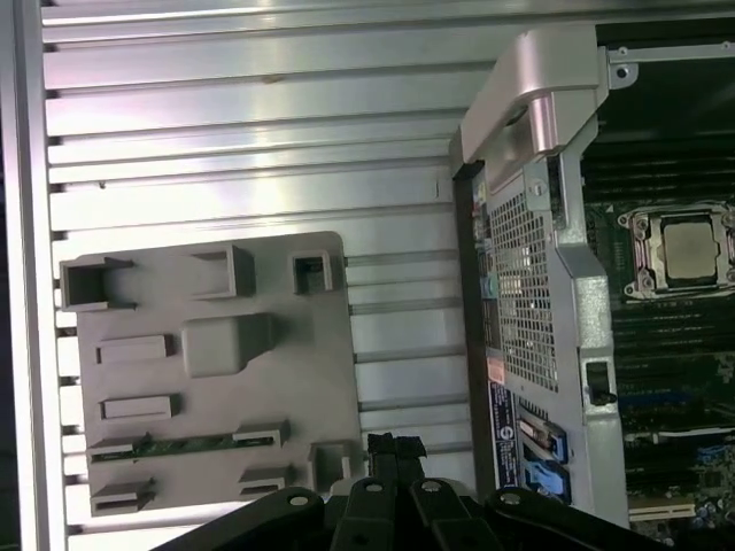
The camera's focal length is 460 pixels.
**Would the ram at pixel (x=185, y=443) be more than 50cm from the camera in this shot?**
no

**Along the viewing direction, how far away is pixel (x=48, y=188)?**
Approximately 37.5cm.

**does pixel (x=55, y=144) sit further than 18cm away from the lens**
yes

